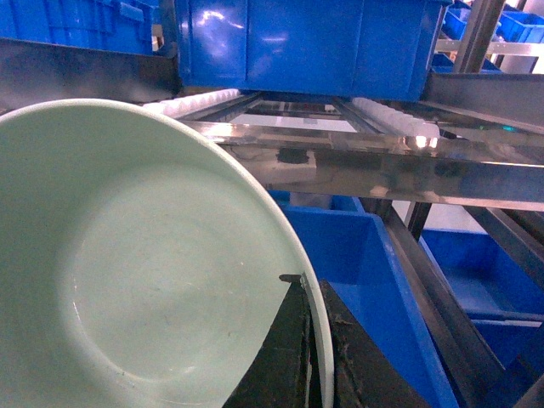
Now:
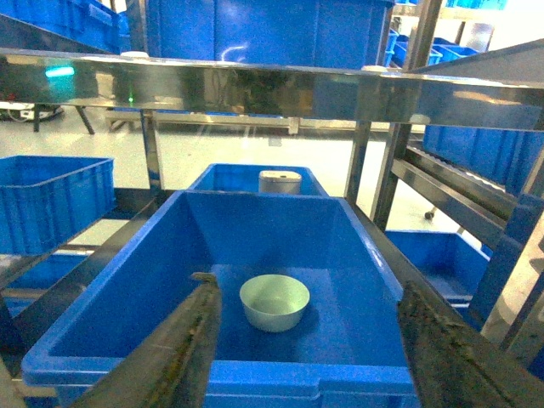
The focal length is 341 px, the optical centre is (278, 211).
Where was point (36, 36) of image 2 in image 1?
[65, 52]
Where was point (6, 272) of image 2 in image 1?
hidden
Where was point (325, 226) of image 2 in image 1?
[357, 242]
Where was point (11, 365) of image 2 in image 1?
hidden
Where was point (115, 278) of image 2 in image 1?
hidden
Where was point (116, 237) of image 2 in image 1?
hidden
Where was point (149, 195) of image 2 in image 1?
hidden
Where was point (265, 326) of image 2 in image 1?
hidden
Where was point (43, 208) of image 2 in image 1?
hidden
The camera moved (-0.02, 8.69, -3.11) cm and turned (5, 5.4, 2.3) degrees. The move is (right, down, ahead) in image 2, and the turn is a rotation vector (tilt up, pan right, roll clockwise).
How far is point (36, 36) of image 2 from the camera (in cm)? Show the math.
In image 1: (65, 52)
Lens distortion: small
Without the rotation = (65, 52) rotated by (-5, -5.4, -2.3) degrees = (20, 87)
Shift in y = 87 − 36 = 51 px
Pixels from centre = 87 − 211 = -124 px
Depth = (focal length × move down − pixels from centre × move ahead) / shift = (341 × 8.69 − (-124) × (-3.11)) / 51 = (2963.29 − 385.64) / 51 = 2577.65 / 51 = 50.5 cm
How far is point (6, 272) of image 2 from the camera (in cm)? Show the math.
In image 1: hidden, so can't triangulate
Depth ≈ 73.8 cm
